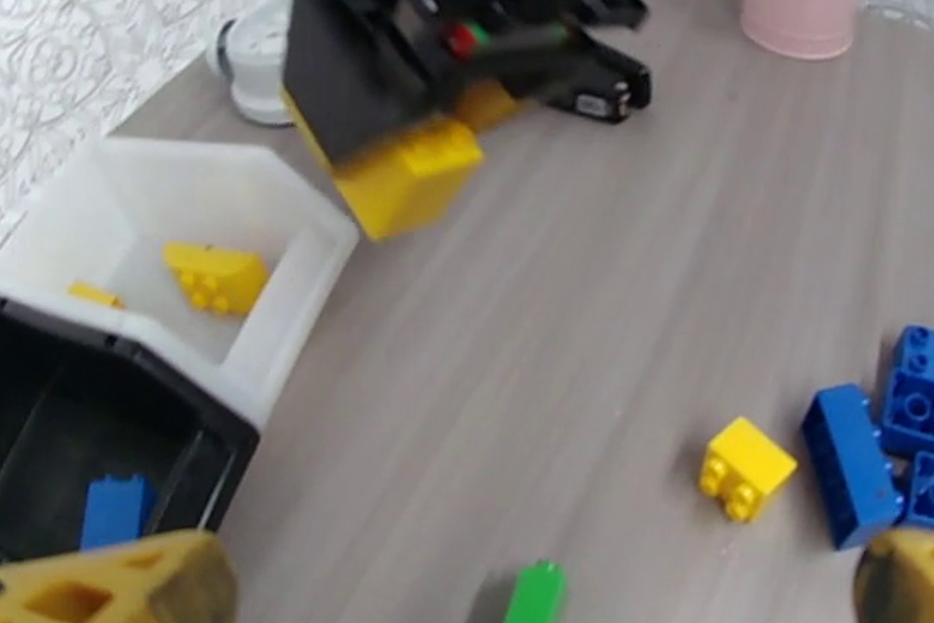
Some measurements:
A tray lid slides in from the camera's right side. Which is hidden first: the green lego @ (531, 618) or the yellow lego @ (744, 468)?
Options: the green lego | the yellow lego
the yellow lego
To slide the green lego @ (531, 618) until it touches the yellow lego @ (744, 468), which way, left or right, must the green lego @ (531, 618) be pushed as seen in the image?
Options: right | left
right
